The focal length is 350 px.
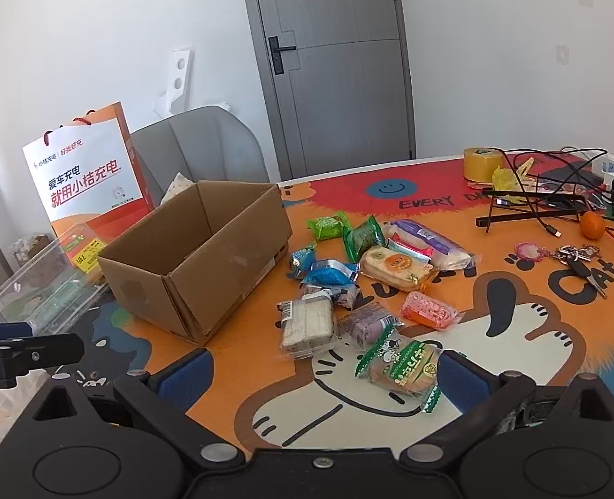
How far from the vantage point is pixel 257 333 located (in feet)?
1.208

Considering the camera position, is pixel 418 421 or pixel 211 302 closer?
pixel 418 421

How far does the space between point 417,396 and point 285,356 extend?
0.134m

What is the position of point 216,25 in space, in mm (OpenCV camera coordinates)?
(-530, -1291, 1667)

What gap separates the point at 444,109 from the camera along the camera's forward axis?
1.556 metres

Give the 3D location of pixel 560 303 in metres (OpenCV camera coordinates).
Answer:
(0.280, 0.057, 0.311)

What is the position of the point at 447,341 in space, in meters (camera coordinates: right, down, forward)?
(0.135, 0.087, 0.310)

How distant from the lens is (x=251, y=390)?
30.4cm

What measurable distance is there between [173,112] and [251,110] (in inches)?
18.34

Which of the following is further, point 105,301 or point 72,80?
point 72,80

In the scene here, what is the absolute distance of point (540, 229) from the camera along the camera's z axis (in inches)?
17.07

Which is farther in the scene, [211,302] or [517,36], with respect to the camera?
[517,36]

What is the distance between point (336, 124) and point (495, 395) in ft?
7.022

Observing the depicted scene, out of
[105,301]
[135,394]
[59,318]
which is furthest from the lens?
[105,301]

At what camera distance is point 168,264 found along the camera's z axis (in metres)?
0.487

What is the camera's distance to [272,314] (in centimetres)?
39.2

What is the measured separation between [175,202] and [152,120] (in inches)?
69.76

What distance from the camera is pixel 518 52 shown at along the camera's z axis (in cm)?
83.9

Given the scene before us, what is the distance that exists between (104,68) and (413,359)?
2303 millimetres

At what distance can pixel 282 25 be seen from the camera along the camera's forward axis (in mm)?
1709

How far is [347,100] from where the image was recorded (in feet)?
6.485

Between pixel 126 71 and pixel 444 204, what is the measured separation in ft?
6.729

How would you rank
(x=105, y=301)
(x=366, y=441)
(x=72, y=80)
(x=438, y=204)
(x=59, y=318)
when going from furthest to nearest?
(x=72, y=80)
(x=438, y=204)
(x=105, y=301)
(x=59, y=318)
(x=366, y=441)
